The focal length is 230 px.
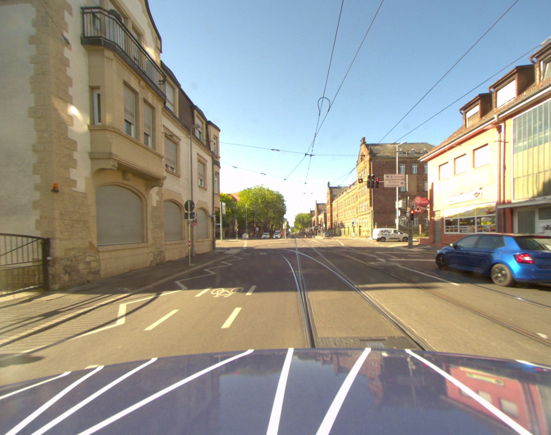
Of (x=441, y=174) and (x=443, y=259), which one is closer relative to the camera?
(x=443, y=259)

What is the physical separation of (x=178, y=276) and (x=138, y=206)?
383 centimetres

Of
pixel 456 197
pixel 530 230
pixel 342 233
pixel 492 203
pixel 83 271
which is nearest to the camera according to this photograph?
pixel 83 271

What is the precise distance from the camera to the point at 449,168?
52.4 feet

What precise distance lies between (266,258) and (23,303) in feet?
32.1

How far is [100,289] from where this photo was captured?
7.32m

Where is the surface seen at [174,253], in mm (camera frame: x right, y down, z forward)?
(-5784, 2152, 13582)

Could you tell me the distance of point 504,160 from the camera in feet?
37.9

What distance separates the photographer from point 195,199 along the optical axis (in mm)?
16771

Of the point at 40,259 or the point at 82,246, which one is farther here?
the point at 82,246

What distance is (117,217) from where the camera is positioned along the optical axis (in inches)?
373

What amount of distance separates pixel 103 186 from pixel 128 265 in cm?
314

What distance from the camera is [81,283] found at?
7484 mm

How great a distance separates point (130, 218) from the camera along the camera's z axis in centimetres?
1013

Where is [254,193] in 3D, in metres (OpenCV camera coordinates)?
(-6.05, -7.10, 71.64)

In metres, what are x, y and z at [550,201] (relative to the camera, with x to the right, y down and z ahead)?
(11.62, -0.68, 8.86)

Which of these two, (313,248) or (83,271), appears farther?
(313,248)

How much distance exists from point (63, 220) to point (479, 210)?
19749 millimetres

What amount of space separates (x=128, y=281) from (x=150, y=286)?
4.35 ft

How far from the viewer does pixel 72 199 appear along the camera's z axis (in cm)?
747

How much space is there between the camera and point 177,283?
8206 millimetres

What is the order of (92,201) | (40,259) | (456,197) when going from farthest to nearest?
(456,197) > (92,201) > (40,259)

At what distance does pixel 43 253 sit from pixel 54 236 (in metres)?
0.51
